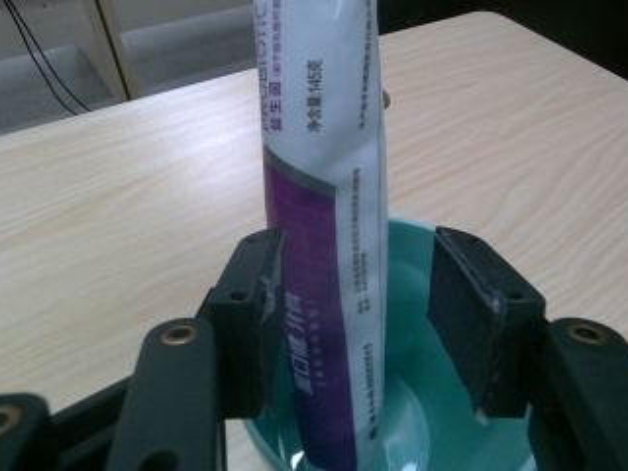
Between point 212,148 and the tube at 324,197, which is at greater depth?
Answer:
point 212,148
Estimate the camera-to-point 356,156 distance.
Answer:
110 mm
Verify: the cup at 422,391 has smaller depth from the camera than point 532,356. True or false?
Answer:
false
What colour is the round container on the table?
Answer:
The container is teal.
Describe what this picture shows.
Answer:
A white and purple tube with Chinese writing stands in a round container on a light wood-grain table, with dark gripper fingers on either side.
